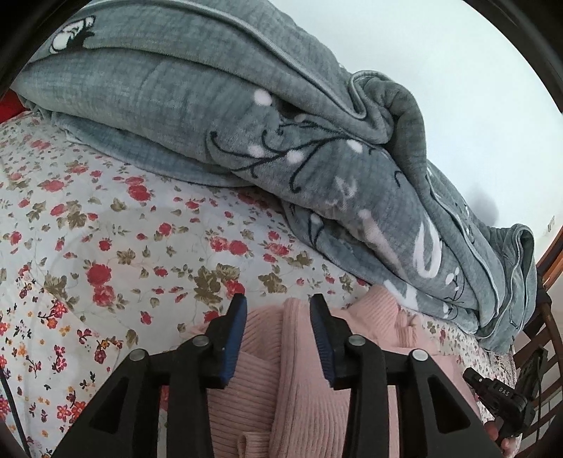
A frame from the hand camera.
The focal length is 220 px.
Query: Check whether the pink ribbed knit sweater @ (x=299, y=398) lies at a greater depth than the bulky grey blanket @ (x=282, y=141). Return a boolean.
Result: False
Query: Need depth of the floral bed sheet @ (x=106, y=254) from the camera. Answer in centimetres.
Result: About 11.9 cm
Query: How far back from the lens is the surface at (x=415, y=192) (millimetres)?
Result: About 234 mm
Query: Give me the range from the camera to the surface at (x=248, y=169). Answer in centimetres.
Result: About 19.6 cm
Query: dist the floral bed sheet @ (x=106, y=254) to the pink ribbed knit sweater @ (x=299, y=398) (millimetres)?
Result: About 156 mm
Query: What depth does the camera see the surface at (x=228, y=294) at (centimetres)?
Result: About 16.0 cm
